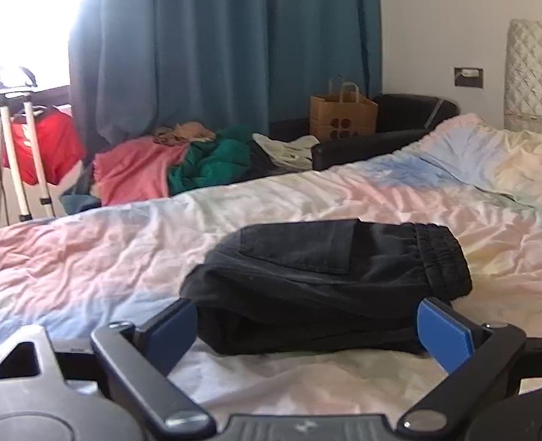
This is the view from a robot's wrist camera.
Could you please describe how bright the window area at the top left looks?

It is very bright and looks washed out.

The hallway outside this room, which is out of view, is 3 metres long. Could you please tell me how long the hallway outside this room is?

The hallway is 3 metres long.

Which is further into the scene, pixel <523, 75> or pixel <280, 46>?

Pixel <280, 46>

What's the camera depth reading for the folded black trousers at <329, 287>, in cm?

41.6 centimetres

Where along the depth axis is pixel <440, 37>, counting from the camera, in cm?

158.1 centimetres

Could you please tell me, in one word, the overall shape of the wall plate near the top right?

Rectangular

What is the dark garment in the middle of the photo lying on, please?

It is lying on a bed covered with a pastel, multicoloured sheet.

